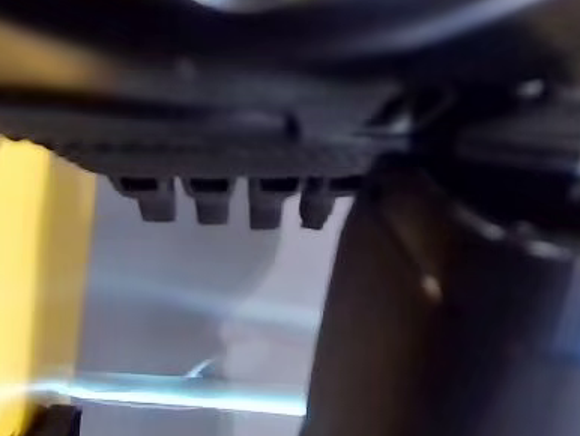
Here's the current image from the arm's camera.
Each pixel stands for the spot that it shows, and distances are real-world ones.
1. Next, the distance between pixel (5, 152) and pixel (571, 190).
10.3 cm.
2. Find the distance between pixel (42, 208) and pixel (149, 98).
7.0 cm.
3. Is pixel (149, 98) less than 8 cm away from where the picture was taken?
Yes.
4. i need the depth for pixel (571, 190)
5.6 cm.
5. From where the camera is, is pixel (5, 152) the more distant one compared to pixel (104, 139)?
Yes.
